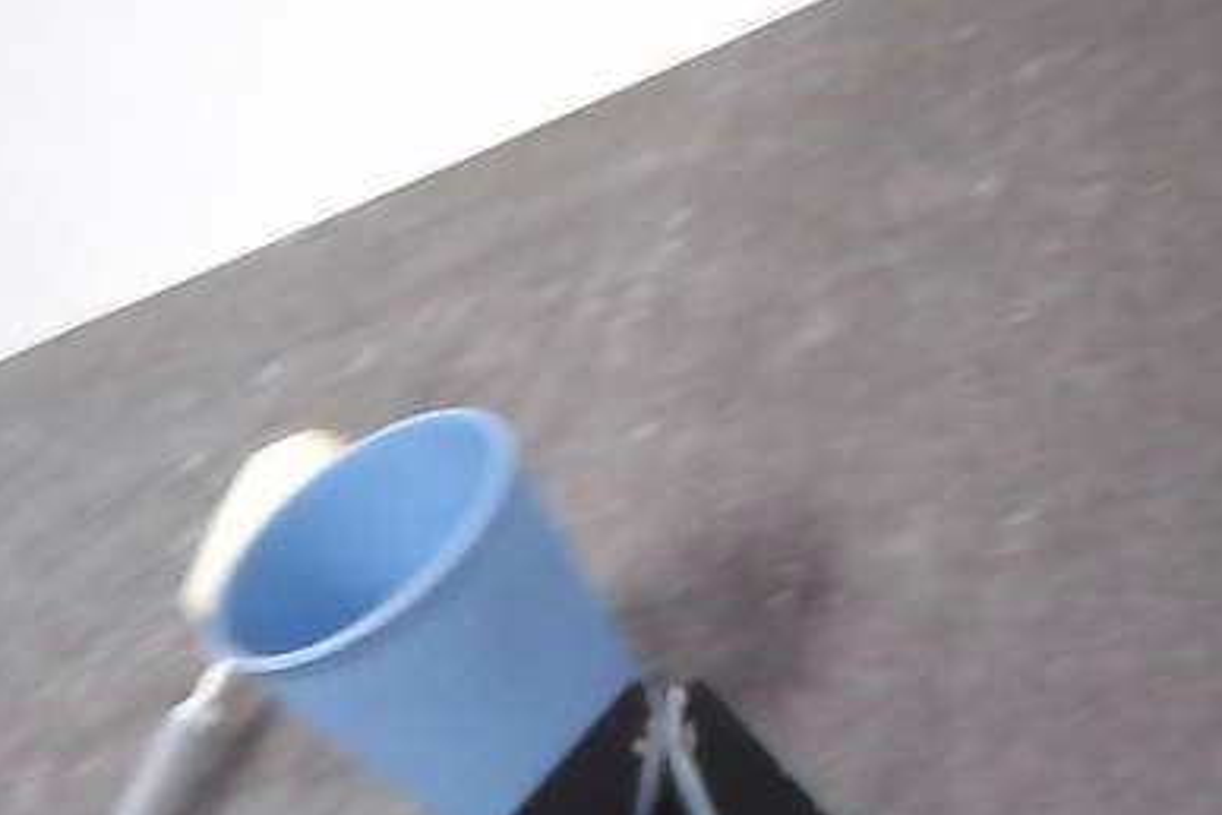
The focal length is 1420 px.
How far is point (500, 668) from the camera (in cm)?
31.1
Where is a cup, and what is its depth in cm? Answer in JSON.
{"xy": [405, 604], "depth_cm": 29.2}
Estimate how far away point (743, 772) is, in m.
0.110
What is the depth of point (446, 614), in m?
0.299
